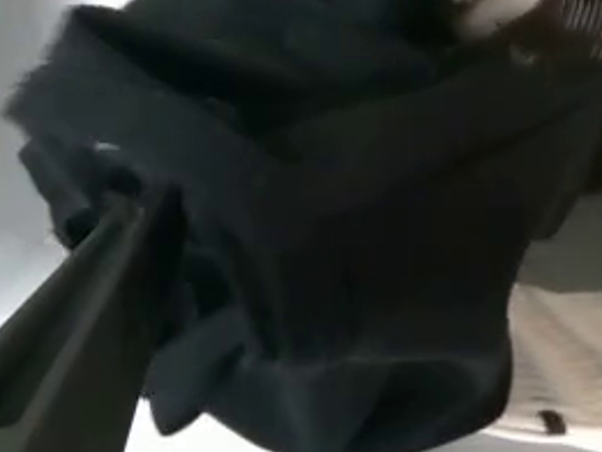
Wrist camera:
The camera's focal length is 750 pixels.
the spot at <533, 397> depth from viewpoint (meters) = 0.243
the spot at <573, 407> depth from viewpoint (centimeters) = 24.1
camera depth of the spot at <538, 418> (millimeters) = 231
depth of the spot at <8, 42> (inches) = 23.9
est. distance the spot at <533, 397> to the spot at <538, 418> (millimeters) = 12
